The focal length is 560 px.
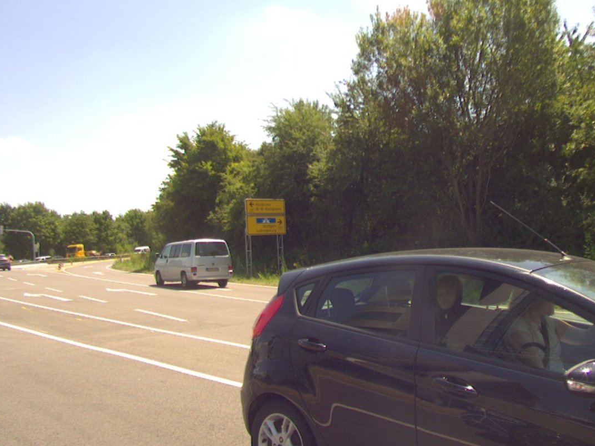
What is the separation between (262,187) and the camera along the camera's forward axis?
118ft

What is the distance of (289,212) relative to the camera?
114ft

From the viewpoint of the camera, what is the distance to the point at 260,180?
106 feet

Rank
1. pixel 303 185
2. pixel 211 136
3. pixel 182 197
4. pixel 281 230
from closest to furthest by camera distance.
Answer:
1. pixel 281 230
2. pixel 303 185
3. pixel 211 136
4. pixel 182 197

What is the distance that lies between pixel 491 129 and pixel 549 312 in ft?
65.0

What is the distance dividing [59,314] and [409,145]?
14678 mm

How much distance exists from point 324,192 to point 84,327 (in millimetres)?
20067

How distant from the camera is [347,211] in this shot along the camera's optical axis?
1133 inches

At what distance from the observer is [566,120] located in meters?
20.7

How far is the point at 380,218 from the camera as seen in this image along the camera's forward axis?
28.6 m

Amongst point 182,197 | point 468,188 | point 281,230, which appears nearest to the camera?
point 468,188

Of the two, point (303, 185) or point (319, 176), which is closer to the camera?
point (319, 176)

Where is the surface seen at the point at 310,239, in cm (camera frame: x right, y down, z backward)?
(80, 92, -3216)

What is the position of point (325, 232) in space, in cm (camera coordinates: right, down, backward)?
(163, 51, -3101)

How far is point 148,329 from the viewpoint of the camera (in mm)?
10759

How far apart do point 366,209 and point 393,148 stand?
16.4 feet

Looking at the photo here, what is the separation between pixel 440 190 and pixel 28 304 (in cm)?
1536

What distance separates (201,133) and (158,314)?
105 feet

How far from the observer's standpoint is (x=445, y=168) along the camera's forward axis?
955 inches

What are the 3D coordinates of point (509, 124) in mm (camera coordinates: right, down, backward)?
(8494, -3818, -21729)

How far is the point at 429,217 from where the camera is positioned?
2499cm

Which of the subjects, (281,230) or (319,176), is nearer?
(319,176)

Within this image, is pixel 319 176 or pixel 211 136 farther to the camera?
pixel 211 136
